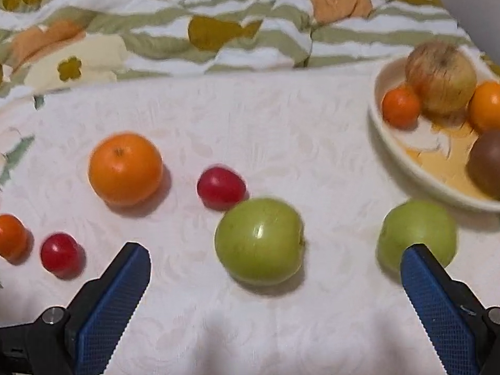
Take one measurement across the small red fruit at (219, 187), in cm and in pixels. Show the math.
Actual size: about 3.2 cm
Edge pixels: (201, 200), (238, 176)
Size in the image = sqrt((238 - 201)^2 + (200 - 176)^2) = 44 px
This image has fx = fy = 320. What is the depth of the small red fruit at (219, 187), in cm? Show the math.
Depth = focal length * actual size / size in the image = 320 * 3.2 / 44 = 23.3 cm
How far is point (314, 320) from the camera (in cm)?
18.2
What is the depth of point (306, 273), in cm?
20.3
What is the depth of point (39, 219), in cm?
22.0
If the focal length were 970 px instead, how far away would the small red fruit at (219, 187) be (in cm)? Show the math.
Depth = focal length * actual size / size in the image = 970 * 3.2 / 44 = 70.5 cm
